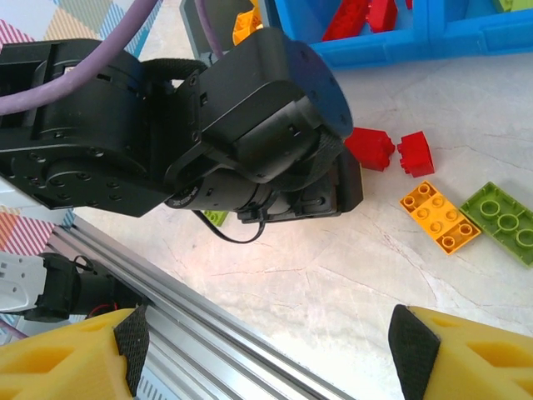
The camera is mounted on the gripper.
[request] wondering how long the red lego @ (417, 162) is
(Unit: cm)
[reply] 4 centimetres.
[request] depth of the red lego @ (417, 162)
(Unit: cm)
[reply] 29 centimetres.
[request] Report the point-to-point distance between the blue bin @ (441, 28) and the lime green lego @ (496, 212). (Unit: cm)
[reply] 16 centimetres.
